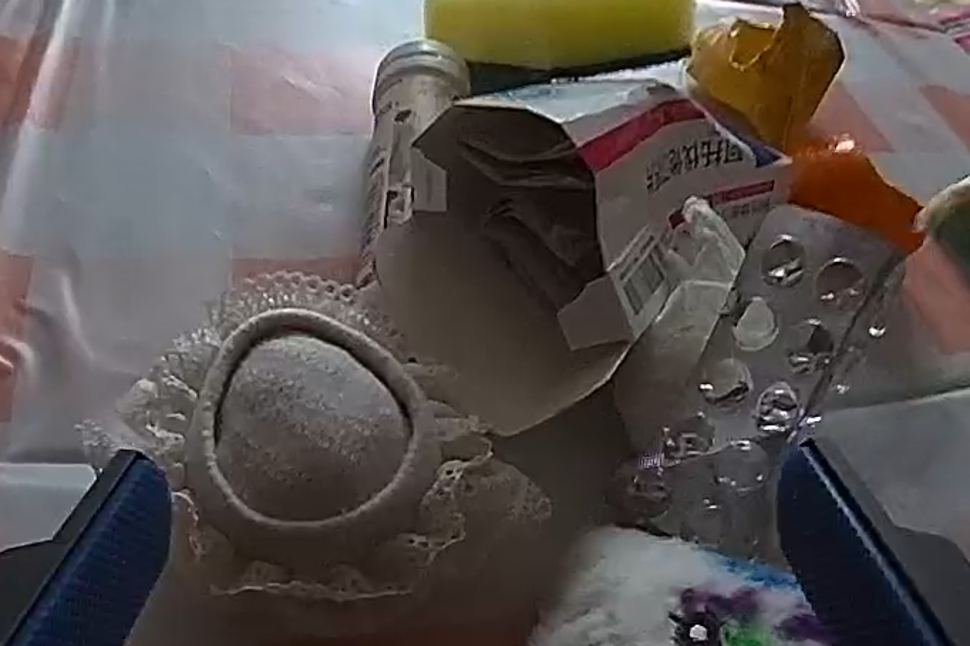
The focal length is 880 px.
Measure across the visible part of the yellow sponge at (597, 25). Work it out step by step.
True size ≈ 8.4 cm
Endpoints: (436, 44), (695, 14)
Size in pixels = √((695 - 436)² + (44 - 14)²) = 261 px
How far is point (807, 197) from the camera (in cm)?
28.0
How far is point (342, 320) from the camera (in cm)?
18.5
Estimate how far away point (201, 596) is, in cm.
14.3
